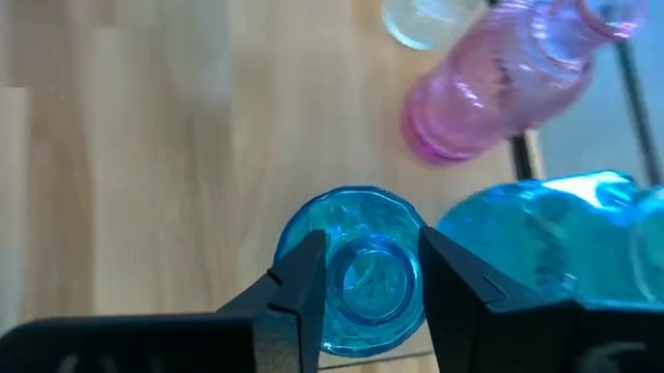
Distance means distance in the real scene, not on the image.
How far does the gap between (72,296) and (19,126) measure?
126mm

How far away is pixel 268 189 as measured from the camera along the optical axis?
0.215m

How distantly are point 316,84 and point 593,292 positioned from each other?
189mm

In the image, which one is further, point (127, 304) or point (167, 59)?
point (167, 59)

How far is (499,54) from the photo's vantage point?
0.461 ft

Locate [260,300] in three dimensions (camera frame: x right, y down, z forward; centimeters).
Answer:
(-1.4, 2.1, 6.2)

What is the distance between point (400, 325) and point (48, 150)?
0.891 feet

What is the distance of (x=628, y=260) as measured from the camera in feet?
0.365

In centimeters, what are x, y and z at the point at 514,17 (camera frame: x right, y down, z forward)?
(7.4, -7.1, 14.0)

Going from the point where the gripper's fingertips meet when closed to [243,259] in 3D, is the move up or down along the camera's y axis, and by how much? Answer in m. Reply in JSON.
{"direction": "down", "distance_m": 0.026}

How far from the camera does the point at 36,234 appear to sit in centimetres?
22.7

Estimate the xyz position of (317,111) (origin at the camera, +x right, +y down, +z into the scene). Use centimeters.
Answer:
(-1.3, -5.1, 22.9)

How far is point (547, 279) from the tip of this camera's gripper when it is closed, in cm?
7.9

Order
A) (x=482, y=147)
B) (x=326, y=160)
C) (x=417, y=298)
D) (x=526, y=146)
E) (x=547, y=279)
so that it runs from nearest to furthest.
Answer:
(x=417, y=298)
(x=547, y=279)
(x=482, y=147)
(x=326, y=160)
(x=526, y=146)

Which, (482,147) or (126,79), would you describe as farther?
(126,79)

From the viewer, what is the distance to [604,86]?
4.099ft

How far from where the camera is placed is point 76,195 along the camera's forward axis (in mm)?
235

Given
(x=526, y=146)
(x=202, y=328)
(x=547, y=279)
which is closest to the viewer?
(x=202, y=328)

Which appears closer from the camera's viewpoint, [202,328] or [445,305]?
[202,328]

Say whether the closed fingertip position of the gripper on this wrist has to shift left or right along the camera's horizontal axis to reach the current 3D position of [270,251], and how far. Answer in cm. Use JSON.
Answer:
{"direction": "left", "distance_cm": 5.2}

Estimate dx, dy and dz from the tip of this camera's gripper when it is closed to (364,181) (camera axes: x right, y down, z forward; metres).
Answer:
(0.007, -0.022, 0.116)

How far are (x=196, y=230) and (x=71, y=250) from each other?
0.083 m

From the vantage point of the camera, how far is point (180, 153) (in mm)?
251

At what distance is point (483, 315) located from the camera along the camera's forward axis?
0.202ft

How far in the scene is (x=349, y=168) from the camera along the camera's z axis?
22.5cm

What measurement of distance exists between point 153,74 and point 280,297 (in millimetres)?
259

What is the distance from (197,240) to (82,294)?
0.081 metres
